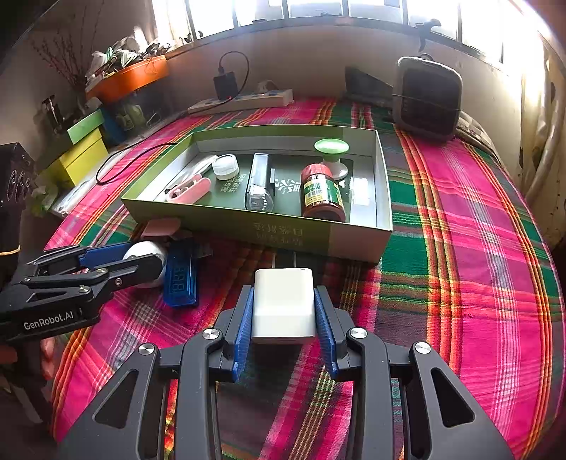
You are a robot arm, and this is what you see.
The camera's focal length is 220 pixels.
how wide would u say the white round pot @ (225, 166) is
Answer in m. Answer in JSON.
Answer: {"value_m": 0.028}
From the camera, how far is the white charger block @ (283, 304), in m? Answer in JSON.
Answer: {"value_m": 0.105}
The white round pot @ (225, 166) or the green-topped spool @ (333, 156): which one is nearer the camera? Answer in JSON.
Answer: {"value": "green-topped spool"}
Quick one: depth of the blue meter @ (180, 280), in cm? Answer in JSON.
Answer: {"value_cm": 13.5}
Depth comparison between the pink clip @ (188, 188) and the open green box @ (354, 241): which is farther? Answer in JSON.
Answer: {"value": "pink clip"}
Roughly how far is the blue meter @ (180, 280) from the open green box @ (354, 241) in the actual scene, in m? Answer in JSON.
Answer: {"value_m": 0.117}
